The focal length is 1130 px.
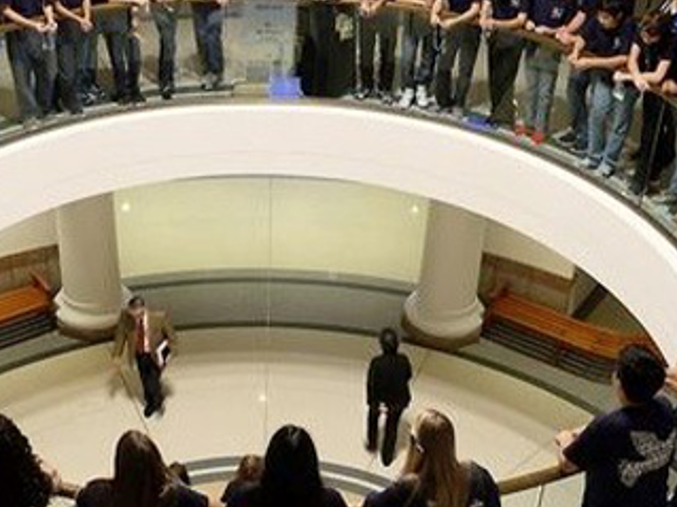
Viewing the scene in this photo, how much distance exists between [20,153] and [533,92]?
4.15 meters

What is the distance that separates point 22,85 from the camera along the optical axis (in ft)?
29.0

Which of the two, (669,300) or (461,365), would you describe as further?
(461,365)

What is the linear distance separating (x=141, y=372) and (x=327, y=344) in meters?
2.83

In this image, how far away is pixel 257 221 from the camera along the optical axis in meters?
15.2

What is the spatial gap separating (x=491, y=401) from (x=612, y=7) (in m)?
6.10

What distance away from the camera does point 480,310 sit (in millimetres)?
13522

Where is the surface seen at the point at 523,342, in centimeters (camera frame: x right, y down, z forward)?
(218, 105, 1352)

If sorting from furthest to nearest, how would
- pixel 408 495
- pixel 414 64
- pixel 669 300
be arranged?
1. pixel 414 64
2. pixel 669 300
3. pixel 408 495

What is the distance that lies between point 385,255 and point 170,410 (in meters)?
3.83

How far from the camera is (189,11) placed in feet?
30.5

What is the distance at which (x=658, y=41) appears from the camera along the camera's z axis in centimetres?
762

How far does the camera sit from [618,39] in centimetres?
799

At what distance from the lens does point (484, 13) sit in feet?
28.7

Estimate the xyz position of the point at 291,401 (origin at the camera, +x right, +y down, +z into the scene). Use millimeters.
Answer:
(-534, 1691, 12893)

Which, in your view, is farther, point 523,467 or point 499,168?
point 523,467

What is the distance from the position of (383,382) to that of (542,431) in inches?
128

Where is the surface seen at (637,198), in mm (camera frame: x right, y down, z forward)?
(2166, -401, 8294)

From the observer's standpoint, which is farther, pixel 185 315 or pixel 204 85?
pixel 185 315

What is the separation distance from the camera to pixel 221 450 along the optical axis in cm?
1208

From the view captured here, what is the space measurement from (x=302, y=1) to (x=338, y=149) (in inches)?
60.1

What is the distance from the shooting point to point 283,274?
1461 cm

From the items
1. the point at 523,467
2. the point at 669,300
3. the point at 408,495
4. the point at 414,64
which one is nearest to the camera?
the point at 408,495
